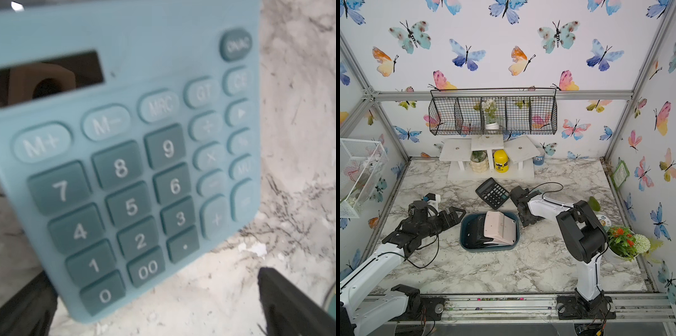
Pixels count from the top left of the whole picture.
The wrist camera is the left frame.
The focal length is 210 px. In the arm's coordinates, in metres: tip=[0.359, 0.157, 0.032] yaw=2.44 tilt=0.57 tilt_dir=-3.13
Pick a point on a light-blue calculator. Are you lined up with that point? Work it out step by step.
Light-blue calculator: pixel (111, 171)
Where the gripper would land: (137, 258)
Error right in the picture ≈ -0.023 m
Error up in the picture ≈ 0.050 m
Picture right, in the arm's axes = (cos(yaw), sin(yaw)) = (cos(2.44), sin(2.44)) = (-0.764, 0.645)
Picture up, in the arm's axes = (-sin(yaw), cos(yaw)) = (-0.645, -0.764)
Move = error right · picture right + error up · picture up = -0.023 · (-0.764, 0.645) + 0.050 · (-0.645, -0.764) = (-0.015, -0.053) m
New position = tip + move = (0.359, 0.157) + (-0.015, -0.053) = (0.344, 0.104) m
Length of the move = √((-0.015)² + (-0.053)²) = 0.055 m
Lined up (within 0.02 m)? 0.055 ≥ 0.02, so no
